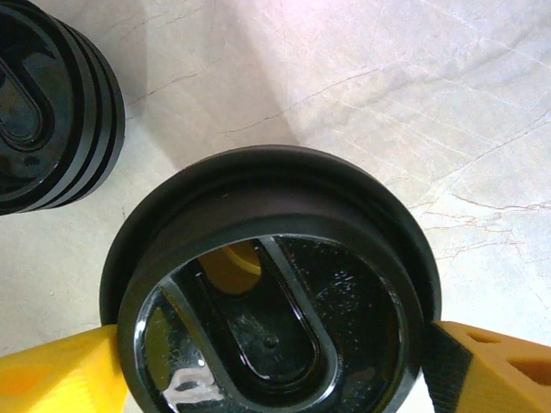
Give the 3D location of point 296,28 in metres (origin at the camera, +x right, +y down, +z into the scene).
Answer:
(0.010, -0.088, 0.177)

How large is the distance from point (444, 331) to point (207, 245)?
0.190 feet

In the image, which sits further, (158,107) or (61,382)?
(158,107)

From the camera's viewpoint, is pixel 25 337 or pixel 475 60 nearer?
pixel 475 60

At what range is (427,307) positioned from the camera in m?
0.100

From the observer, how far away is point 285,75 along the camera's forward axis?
183 millimetres

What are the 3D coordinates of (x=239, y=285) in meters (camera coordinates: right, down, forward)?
(-0.009, 0.019, 0.088)

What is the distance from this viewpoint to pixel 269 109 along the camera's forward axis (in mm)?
187

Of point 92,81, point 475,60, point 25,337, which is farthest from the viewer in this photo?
point 25,337

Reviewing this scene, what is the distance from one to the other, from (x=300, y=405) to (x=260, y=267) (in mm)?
38

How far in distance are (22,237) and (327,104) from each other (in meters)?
0.189

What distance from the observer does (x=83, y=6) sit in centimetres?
17.6

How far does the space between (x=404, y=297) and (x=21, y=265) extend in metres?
0.221

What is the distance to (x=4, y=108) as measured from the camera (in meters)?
0.160

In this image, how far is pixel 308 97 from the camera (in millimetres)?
185

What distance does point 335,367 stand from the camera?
3.58 inches

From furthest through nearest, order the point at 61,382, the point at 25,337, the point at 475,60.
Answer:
the point at 25,337
the point at 475,60
the point at 61,382

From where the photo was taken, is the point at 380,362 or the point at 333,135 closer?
the point at 380,362

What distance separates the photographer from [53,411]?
61 mm

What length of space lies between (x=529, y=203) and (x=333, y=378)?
170 millimetres

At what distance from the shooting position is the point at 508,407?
0.061 metres

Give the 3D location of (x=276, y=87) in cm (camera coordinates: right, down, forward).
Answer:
(0.0, -6.1, 18.4)

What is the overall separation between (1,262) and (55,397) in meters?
0.193
